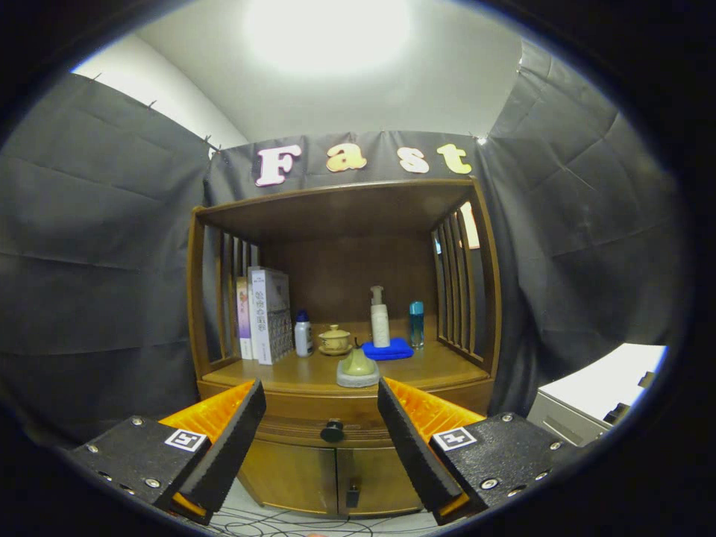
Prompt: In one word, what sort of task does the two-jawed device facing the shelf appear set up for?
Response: Grasping

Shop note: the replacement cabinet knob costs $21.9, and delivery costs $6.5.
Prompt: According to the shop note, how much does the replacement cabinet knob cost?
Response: The replacement cabinet knob costs $21.9.

Prompt: Give me the depth of the spot located at x=314, y=426. I need it in cm. Just the number.
Response: 32.9

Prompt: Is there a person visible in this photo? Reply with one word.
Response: No

Prompt: how about the surface at x=488, y=306, is it farther than 17 cm from the camera
Response: Yes.

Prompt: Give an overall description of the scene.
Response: A two-jawed gripper with orange and black parts faces a brown wooden cabinet with an open shelf. The shelf holds books or book-like boxes, bottles, a small lidded pot, a folded blue cloth and a greenish object. Dark grey curtains surround the cabinet, and colourful letters hang above it.

